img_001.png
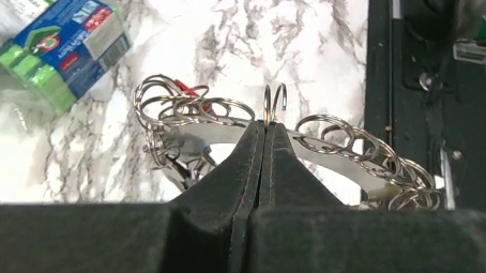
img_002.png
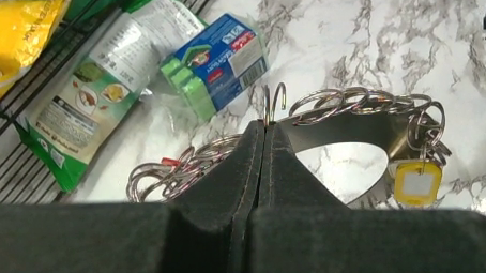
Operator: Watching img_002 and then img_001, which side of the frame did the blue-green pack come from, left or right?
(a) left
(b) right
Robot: (b) right
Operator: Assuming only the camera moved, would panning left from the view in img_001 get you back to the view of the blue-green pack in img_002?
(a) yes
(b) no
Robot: (a) yes
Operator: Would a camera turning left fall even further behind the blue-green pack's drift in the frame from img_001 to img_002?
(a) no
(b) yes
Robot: (b) yes
